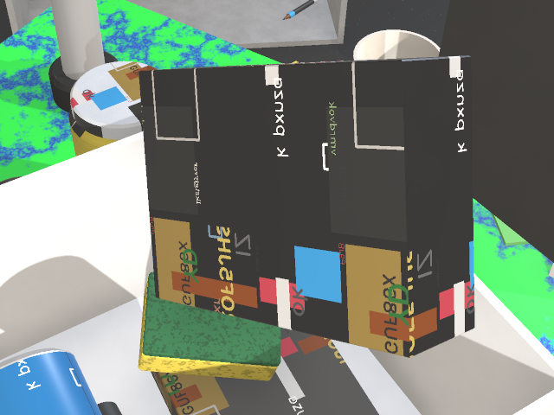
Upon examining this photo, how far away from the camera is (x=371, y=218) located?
46.1 centimetres

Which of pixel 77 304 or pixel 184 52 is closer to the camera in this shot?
pixel 77 304

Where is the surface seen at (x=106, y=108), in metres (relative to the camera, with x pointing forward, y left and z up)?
(0.662, 0.125, 0.073)

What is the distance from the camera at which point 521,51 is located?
0.570 meters

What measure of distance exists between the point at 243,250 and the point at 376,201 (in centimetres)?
10.6

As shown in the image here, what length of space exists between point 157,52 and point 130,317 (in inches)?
13.45

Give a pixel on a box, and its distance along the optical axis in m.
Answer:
(317, 195), 0.485 m

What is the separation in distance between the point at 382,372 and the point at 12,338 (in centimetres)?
27.9

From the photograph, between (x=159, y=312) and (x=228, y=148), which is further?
(x=159, y=312)

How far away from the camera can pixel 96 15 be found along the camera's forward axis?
82.1 cm

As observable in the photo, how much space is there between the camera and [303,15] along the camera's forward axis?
255.8 centimetres

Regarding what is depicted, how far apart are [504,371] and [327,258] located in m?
0.140

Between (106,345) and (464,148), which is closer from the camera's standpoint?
(464,148)

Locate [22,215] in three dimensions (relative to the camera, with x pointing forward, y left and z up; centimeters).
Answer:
(59.5, 16.8, -0.5)

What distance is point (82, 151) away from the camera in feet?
2.232

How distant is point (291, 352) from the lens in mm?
661

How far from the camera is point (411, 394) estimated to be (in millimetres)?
663

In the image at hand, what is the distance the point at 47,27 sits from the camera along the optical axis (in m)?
0.968
